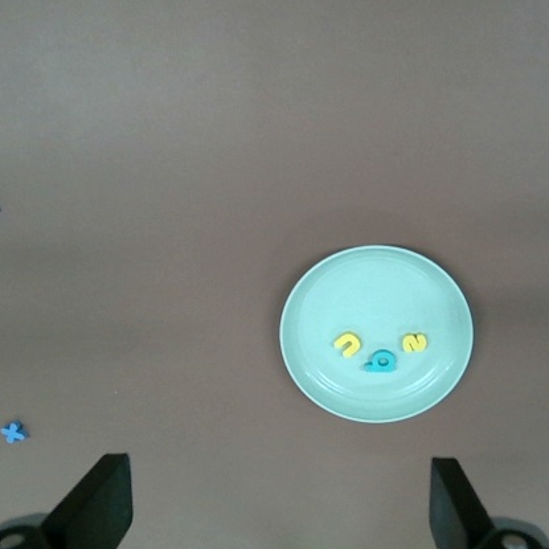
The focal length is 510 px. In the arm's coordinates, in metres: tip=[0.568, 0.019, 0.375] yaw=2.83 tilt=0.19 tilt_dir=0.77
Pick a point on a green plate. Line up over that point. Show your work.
Green plate: pixel (316, 360)
Where the gripper would land: (336, 238)
Offset right in the image ≈ -0.023 m
Offset up in the image ≈ -0.134 m
Image right, in the arm's axes = (cos(yaw), sin(yaw)) = (cos(2.83), sin(2.83)) = (-0.952, 0.307)
Image up, in the arm's axes = (-sin(yaw), cos(yaw)) = (-0.307, -0.952)
Move = offset right × image right + offset up × image up = -0.023 × (-0.952, 0.307) + (-0.134) × (-0.307, -0.952) = (0.063, 0.121) m
Goal = tip + move = (0.568, 0.019) + (0.063, 0.121) = (0.631, 0.140) m
Distance to move = √(0.063² + 0.121²) = 0.136 m
Already lined up (within 0.02 m)? 0.136 ≥ 0.02, so no
